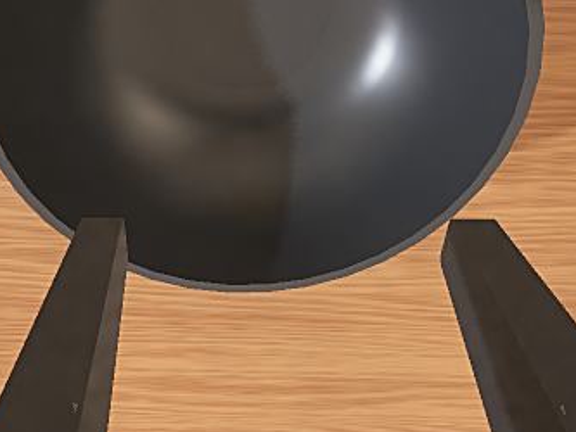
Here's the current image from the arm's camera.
The estimated depth of the bowl at (255, 35) from the camera is 18.4 centimeters.
The estimated depth of pixel (417, 230) from the camera is 17.8 centimeters.
The estimated depth of pixel (275, 4) from the camera is 17.9 centimeters.
The estimated depth of pixel (262, 270) from the camera is 18.9 centimeters.
